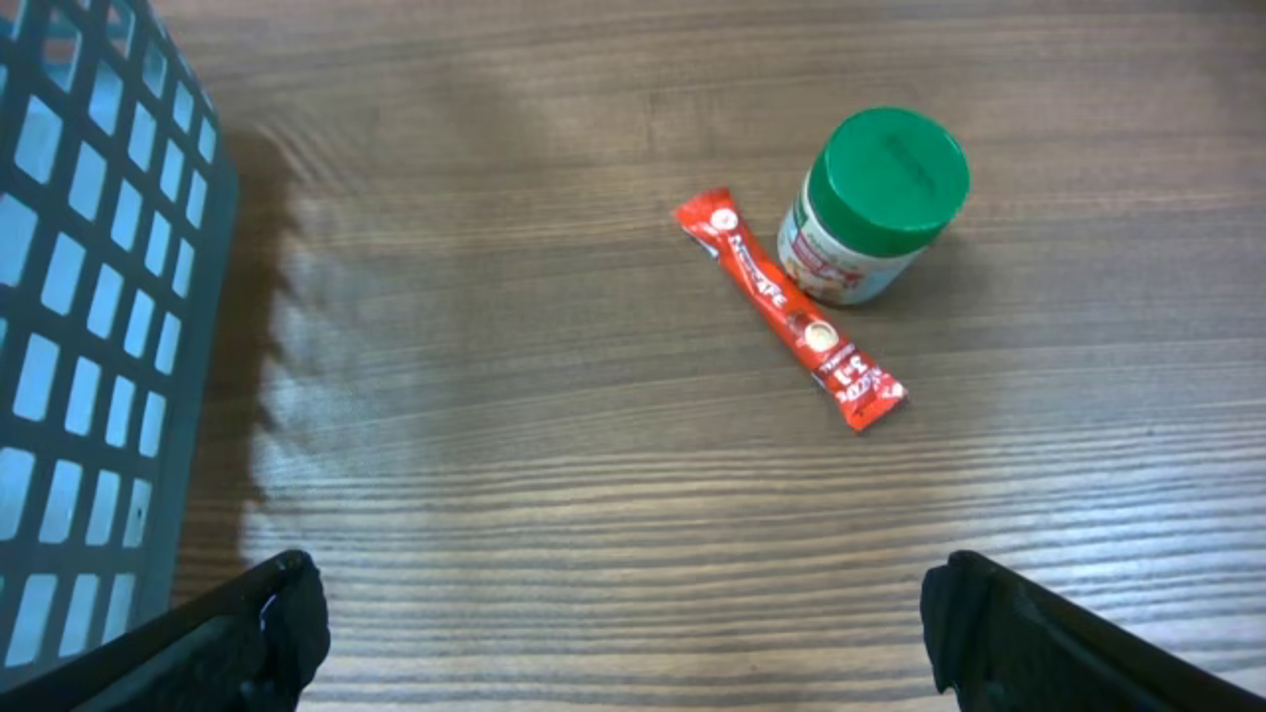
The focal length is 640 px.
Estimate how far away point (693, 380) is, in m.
0.337
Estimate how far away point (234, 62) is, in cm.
39.1
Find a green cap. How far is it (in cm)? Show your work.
Location: (891, 177)
Opposite edges: (836, 238), (939, 125)
Apparent span = √((939 − 836)² + (238 − 125)²) = 153 px
Actual span ≈ 6.9 cm
Distance from the camera = focal length × actual span ÷ apparent span = 640 × 6.9 ÷ 153 = 28.9 cm
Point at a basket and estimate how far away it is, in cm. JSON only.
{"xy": [115, 169], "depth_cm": 24.1}
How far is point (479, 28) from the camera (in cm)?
40.5
